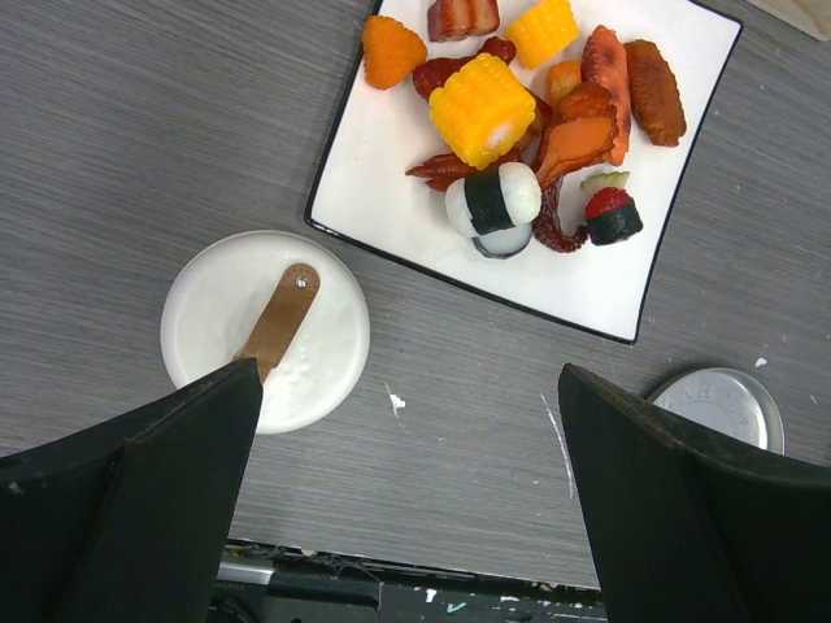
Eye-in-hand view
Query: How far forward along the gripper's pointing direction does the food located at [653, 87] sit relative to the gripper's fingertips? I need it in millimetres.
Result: 212 mm
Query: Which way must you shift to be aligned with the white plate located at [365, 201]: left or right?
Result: Left
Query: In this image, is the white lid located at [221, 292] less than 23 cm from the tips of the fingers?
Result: Yes
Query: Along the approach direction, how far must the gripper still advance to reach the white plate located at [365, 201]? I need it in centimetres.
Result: 13.6 cm
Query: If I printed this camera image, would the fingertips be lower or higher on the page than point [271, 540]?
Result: Higher
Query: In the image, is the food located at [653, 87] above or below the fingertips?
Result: Above
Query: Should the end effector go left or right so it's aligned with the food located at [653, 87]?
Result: Right
